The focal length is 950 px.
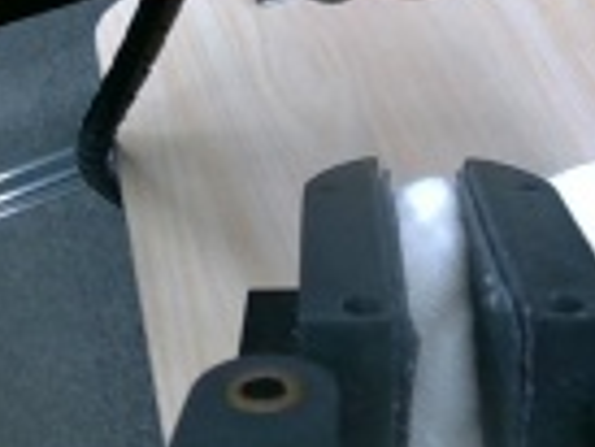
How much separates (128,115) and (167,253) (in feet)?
0.219

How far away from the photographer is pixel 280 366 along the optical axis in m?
0.073

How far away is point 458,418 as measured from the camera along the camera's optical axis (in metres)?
0.088

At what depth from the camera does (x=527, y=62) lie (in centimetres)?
29.7

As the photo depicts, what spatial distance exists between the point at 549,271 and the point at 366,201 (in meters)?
0.022

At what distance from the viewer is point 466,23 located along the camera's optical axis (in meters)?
0.316

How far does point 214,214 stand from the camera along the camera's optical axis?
0.936 feet

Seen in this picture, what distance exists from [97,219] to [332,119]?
3.252 feet

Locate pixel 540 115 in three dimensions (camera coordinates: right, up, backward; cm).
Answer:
(7.4, 3.3, -28.1)

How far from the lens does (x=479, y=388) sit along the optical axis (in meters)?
0.088

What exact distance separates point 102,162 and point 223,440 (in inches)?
10.30

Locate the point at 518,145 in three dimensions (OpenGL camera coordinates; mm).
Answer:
(66, 23, -275)

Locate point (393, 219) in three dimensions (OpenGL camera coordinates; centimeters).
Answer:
(1.0, 0.1, -9.6)

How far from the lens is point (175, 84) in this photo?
330 millimetres

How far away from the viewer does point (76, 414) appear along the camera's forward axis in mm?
1059

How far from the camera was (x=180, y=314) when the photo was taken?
0.867ft
